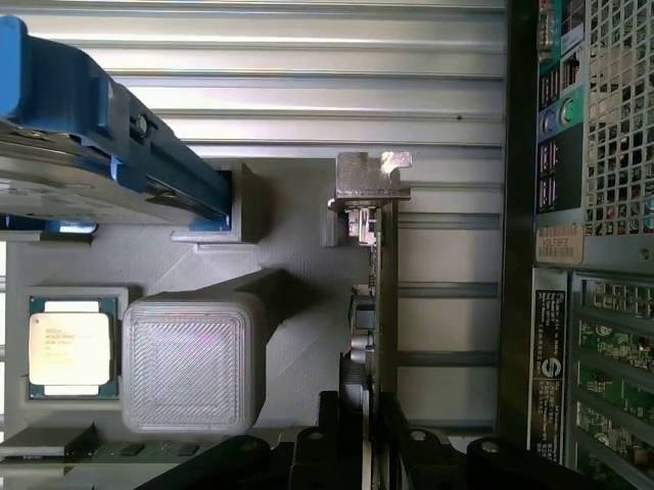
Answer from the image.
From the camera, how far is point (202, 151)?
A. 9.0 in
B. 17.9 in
A
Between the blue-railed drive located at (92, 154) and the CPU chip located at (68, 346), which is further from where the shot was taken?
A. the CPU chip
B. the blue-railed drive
A
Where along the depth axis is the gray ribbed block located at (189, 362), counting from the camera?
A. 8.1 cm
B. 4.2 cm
A
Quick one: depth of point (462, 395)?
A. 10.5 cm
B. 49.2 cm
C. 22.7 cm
C
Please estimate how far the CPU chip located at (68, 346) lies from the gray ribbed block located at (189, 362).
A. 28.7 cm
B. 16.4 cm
B
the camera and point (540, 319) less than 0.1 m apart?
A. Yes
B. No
B
